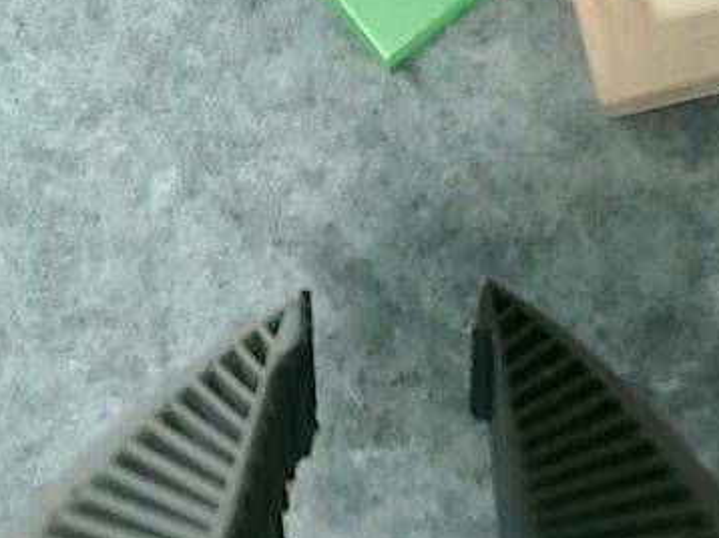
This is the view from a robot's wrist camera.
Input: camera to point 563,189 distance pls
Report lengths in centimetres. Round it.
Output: Depth: 14 centimeters.
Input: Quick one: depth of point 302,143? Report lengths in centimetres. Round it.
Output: About 15 centimeters.
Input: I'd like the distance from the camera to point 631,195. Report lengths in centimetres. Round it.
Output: The camera is 14 centimeters from point 631,195.
